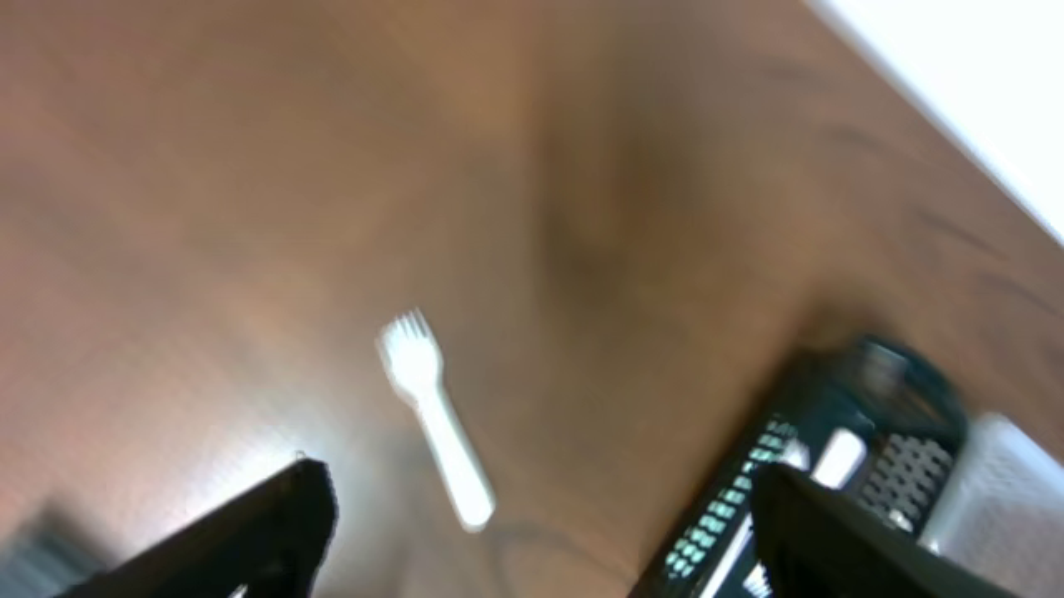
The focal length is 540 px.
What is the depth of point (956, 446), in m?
0.411
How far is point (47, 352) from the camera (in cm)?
35.2
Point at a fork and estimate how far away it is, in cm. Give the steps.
Pixel: (411, 356)
Edges: (393, 321), (489, 516)
Size in pixels = √((489 - 393)² + (516 - 321)²) = 217 px
Physical size ≈ 16.1 cm
Distance from the camera = focal length × physical size / size in pixels = 540 × 16.1 / 217 = 40.1 cm
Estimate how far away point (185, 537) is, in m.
0.065
